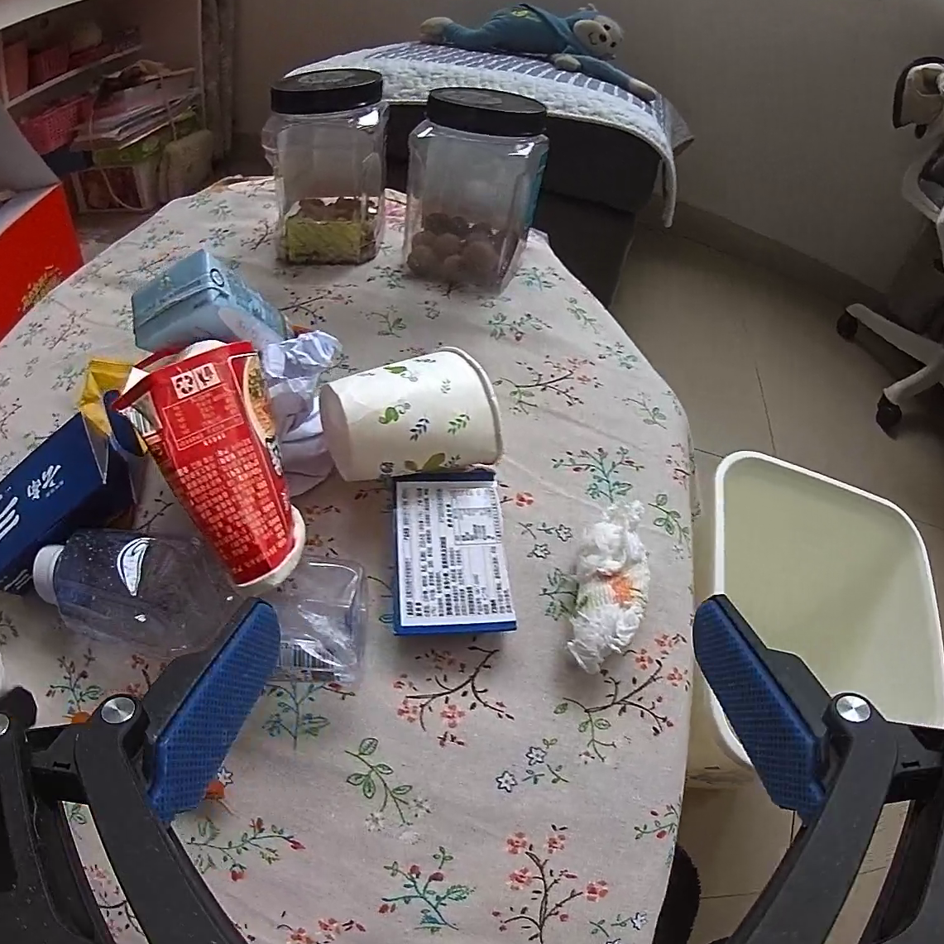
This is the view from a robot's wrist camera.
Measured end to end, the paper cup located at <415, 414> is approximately 9 cm.
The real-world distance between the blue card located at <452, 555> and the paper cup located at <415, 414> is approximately 7 cm.
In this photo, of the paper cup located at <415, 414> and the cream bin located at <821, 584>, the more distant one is the cream bin.
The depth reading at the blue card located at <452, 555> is 24 cm.
